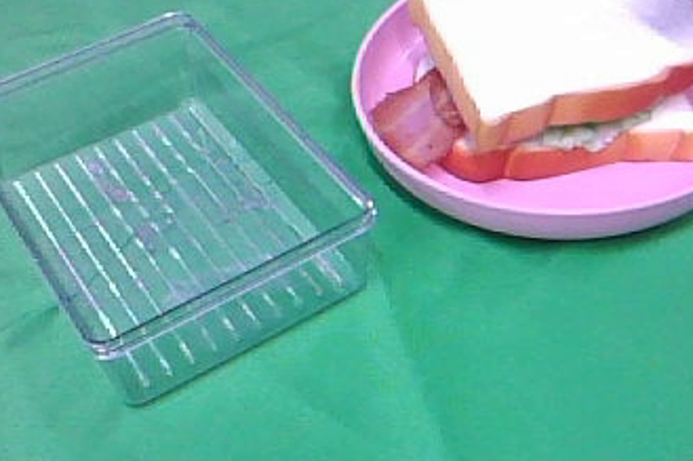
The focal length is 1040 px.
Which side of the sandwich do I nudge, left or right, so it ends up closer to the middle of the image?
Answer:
right
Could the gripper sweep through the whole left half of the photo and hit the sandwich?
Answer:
no
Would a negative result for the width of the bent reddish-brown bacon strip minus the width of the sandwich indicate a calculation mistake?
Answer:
no
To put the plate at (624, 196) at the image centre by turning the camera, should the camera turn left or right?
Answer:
right
